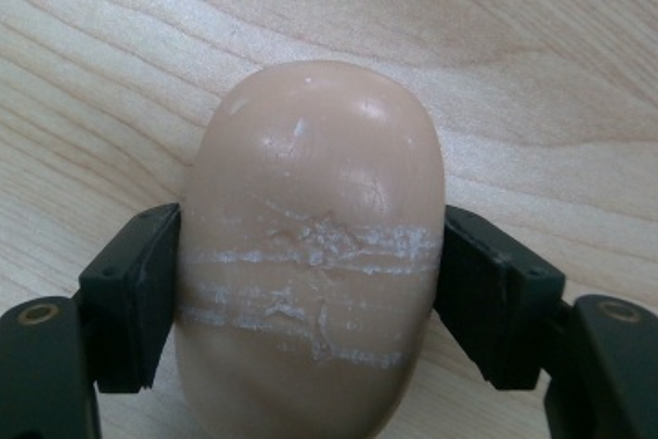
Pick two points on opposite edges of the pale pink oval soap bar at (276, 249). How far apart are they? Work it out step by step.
Real size: about 5.2 cm
Endpoints: (179, 245), (437, 256)
Size in the image = sqrt((437 - 179)^2 + (256 - 245)^2) = 258 px
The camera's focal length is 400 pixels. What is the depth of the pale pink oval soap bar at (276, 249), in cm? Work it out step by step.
Depth = focal length * real size / size in the image = 400 * 5.2 / 258 = 8.1 cm
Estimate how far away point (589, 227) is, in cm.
10.4
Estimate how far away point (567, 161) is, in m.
0.102
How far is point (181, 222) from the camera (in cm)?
8.6
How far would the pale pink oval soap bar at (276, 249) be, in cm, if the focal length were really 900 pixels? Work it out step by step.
Depth = focal length * real size / size in the image = 900 * 5.2 / 258 = 18.1 cm
